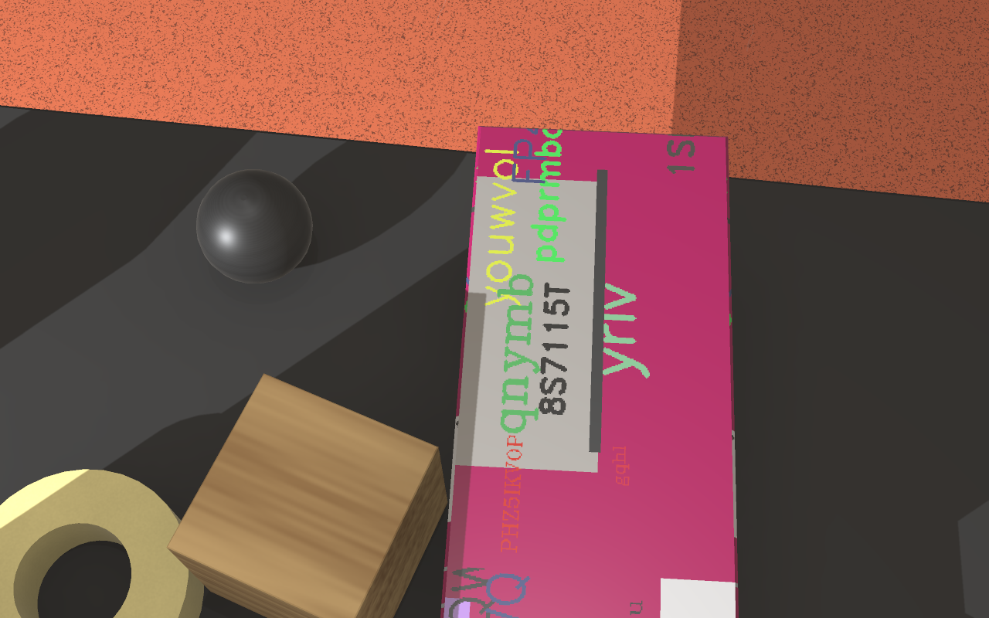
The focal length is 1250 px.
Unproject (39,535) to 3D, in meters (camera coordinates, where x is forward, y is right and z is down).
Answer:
(0.347, -0.126, 0.063)

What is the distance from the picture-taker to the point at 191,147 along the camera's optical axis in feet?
1.385

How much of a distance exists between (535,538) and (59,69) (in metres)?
1.290

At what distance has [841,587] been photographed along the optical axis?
0.357m

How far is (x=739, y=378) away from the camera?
1.261 ft

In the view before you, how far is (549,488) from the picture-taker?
293mm

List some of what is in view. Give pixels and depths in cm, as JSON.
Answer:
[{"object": "ball", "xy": [254, 226], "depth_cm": 37.1}]

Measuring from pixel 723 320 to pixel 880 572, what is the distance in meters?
0.102

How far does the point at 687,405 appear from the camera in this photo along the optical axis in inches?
11.85

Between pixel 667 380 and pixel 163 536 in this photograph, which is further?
pixel 163 536

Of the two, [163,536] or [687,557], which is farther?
[163,536]

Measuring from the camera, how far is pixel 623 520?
289 mm

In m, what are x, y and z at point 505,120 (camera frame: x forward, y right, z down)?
(1.393, 0.012, -0.210)

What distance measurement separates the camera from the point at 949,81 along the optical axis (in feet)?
4.616

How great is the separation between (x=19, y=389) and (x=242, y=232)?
3.43 inches

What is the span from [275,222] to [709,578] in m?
0.169

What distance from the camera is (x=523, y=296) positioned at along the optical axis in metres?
0.314

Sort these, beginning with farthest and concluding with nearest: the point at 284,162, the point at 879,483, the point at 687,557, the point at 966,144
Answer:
1. the point at 966,144
2. the point at 284,162
3. the point at 879,483
4. the point at 687,557
